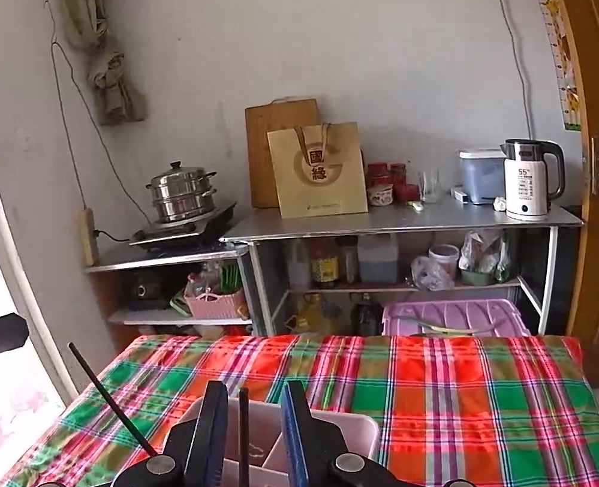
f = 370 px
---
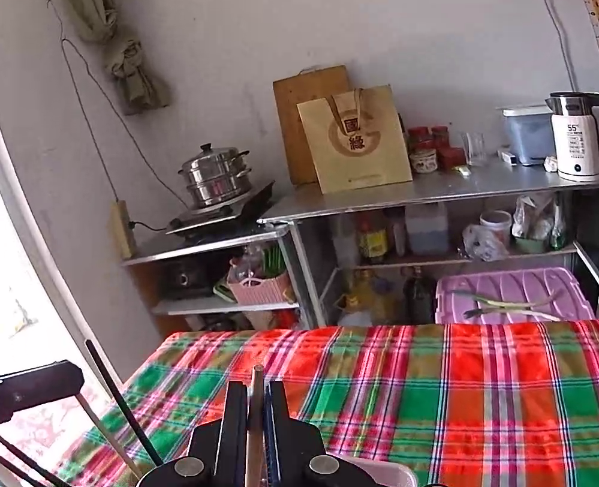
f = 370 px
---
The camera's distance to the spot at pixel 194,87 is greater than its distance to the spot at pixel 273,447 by 56.9 inches.
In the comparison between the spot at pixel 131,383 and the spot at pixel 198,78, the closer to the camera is the spot at pixel 131,383.
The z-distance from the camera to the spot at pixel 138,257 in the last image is 53.9 inches.
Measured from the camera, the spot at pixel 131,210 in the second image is 57.2 inches away.
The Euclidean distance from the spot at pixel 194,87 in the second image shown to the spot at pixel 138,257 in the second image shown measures 31.7 inches.
